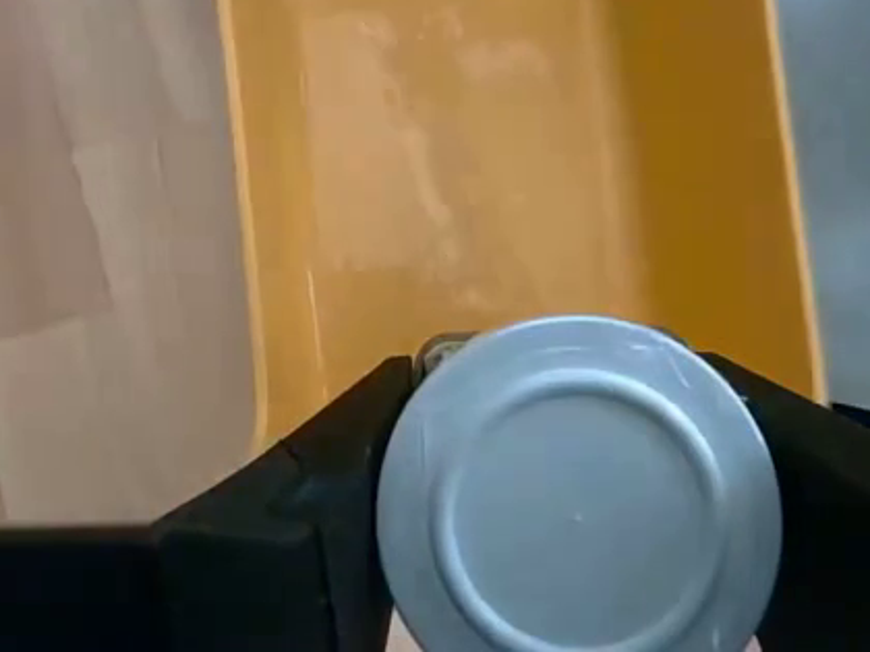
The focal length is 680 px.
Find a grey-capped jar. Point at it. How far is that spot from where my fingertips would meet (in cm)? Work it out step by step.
Where the fingertips would meet: at (541, 396), depth ~ 10.9 cm
Grey-capped jar: at (574, 491), depth ~ 7.2 cm
Forward = object depth - fingertip depth = 7.2 - 10.9 = -3.7 cm
Right of the fingertips ~ 0.0 cm
Down from the fingertips ~ 0.4 cm
Distance = sqrt(forward**2 + right**2 + down**2) = sqrt((-3.7)**2 + 0.0**2 + 0.4**2) = 3.7 cm
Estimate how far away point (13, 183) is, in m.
0.216
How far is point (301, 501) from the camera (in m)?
0.064
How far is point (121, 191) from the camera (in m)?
0.221
